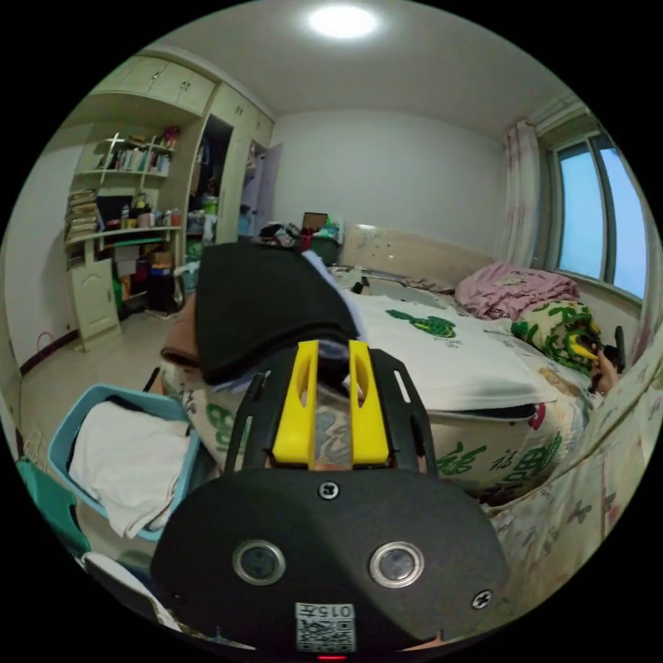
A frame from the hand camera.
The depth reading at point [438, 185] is 2.18 m.
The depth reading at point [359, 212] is 2.66 m.
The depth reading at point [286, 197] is 2.77 m.
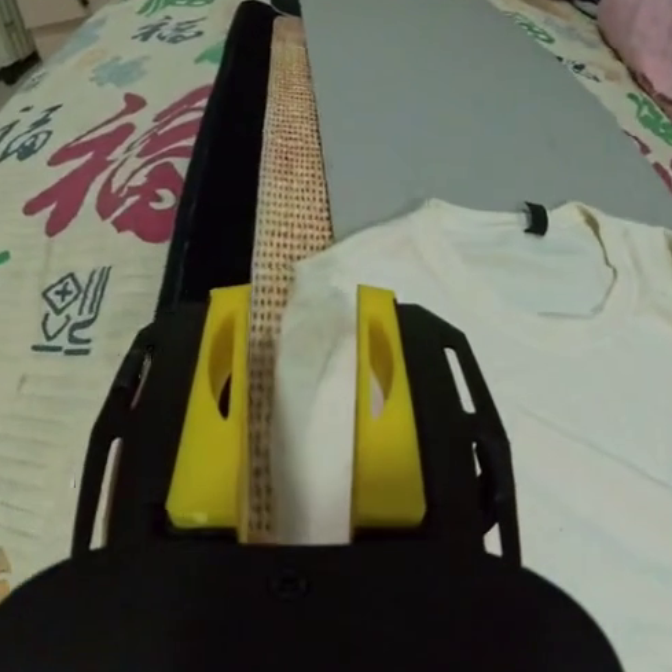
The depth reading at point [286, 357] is 0.26 m.
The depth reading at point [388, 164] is 0.37 m.
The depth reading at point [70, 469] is 0.22 m.
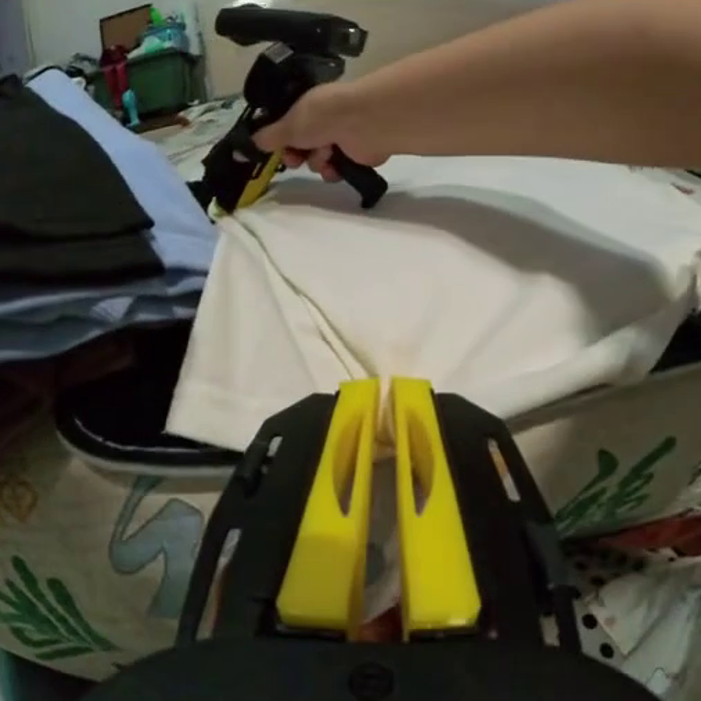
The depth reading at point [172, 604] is 0.21 m.
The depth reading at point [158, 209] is 0.20 m.
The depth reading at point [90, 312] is 0.15 m.
